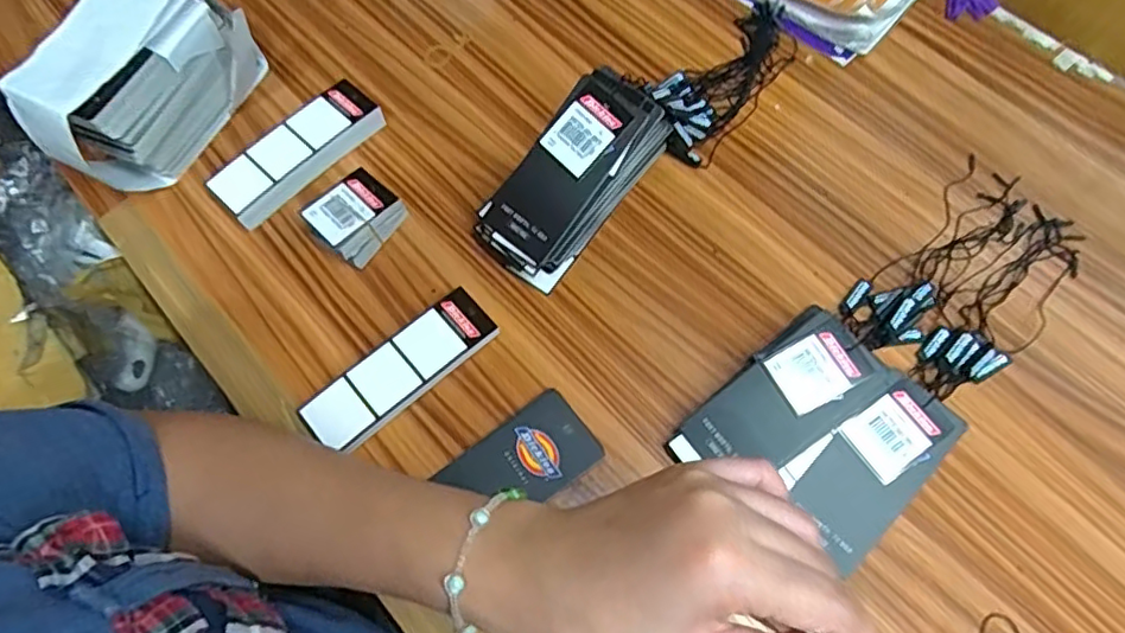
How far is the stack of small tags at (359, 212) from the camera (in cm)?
43.2
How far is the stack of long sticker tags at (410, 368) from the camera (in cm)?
39.9
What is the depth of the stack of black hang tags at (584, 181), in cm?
41.7
